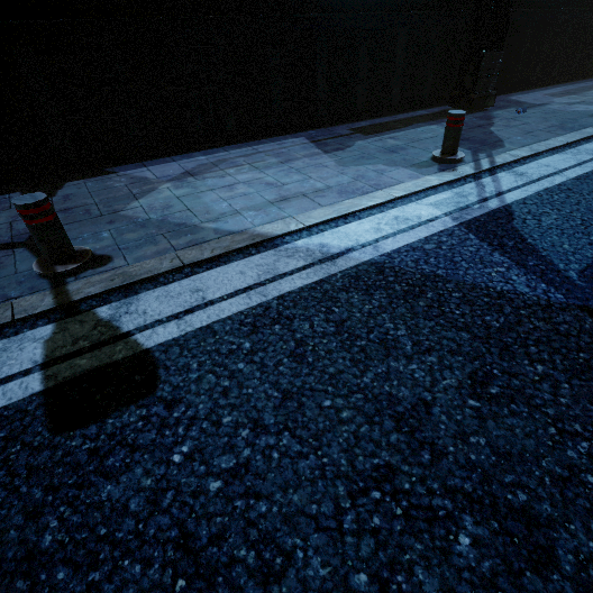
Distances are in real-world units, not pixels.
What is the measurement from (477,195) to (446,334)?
2558mm

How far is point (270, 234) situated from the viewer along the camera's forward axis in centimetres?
358

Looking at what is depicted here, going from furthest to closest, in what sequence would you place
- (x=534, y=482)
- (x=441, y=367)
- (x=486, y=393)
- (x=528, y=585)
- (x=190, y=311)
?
(x=190, y=311) > (x=441, y=367) > (x=486, y=393) > (x=534, y=482) > (x=528, y=585)

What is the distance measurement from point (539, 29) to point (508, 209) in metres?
8.15

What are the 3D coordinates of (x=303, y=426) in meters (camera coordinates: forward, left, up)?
(1.86, -0.04, -0.69)

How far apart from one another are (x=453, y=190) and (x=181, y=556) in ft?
14.7

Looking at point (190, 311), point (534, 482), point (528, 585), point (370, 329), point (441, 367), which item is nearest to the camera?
point (528, 585)

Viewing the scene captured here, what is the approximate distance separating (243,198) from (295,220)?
3.08ft

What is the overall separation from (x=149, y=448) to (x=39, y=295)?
6.04ft

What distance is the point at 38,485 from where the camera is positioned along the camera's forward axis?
171 cm

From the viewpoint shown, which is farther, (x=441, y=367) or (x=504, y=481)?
(x=441, y=367)

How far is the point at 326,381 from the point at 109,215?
11.0 feet

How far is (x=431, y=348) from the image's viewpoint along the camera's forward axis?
2.25m

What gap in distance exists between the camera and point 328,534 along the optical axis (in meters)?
1.44

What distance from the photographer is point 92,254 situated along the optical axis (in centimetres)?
347

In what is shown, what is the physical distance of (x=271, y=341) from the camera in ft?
7.85

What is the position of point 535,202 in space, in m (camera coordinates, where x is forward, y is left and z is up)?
(3.94, -2.69, 1.04)

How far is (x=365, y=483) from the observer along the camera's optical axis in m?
1.59

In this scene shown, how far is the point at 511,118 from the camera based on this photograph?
280 inches

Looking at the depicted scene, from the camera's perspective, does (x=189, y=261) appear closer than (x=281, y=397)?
No

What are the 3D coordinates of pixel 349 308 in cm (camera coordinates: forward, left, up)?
(263, -40, -9)

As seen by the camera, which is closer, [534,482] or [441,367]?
[534,482]

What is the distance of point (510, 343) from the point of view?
2.25m
